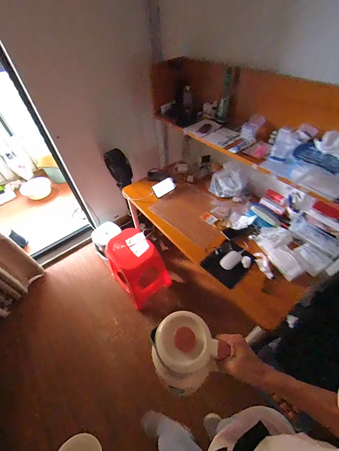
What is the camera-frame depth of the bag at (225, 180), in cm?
114.9
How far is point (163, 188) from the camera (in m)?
1.257
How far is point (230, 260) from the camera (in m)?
0.918
